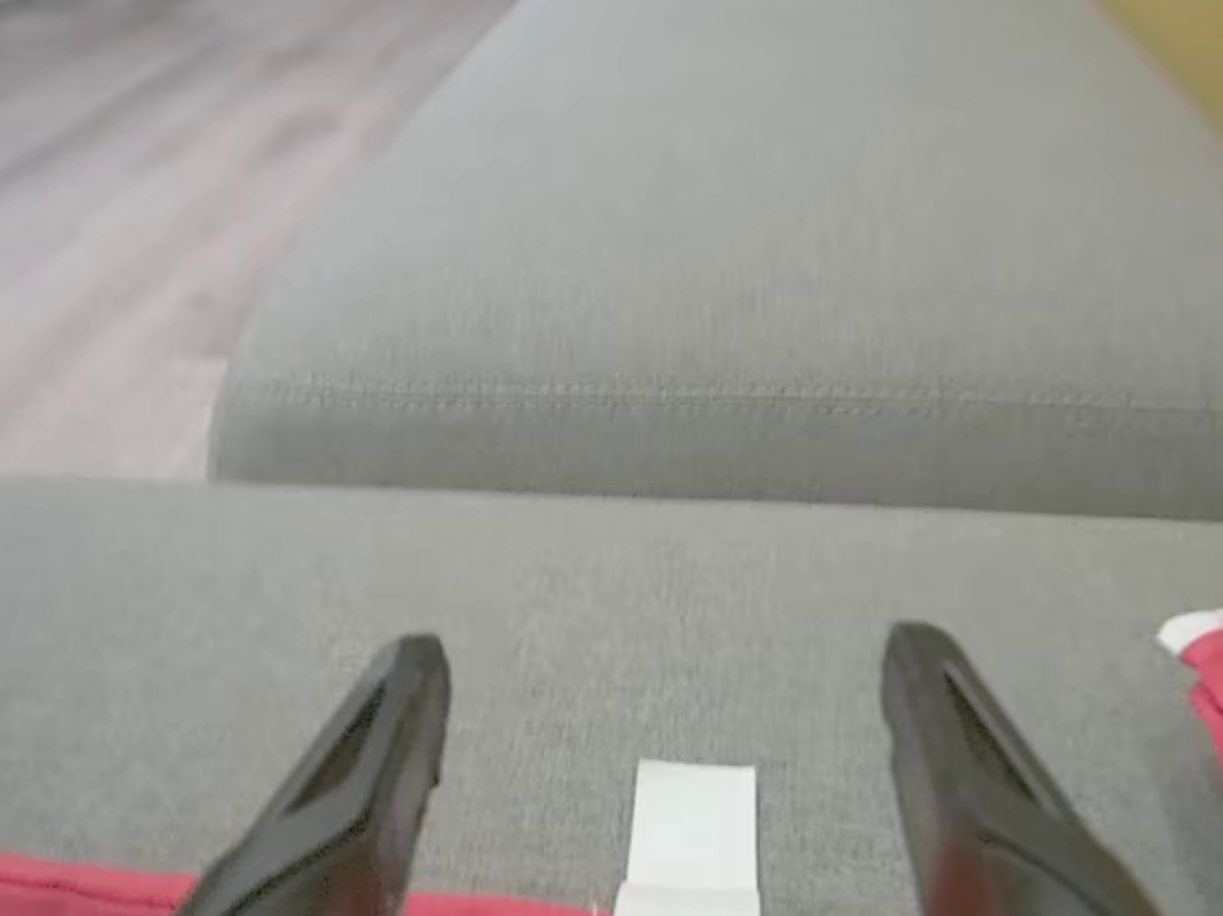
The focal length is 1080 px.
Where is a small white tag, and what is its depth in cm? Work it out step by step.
Position in the image: (693, 910)
Endpoints: (629, 870), (755, 877)
Size in the image = √((755 − 629)² + (877 − 870)²) = 126 px
True size ≈ 2.4 cm
Distance = focal length × true size ÷ size in the image = 1080 × 2.4 ÷ 126 = 20.6 cm
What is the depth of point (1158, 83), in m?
0.70
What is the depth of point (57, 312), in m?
1.31
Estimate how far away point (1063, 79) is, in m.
0.68
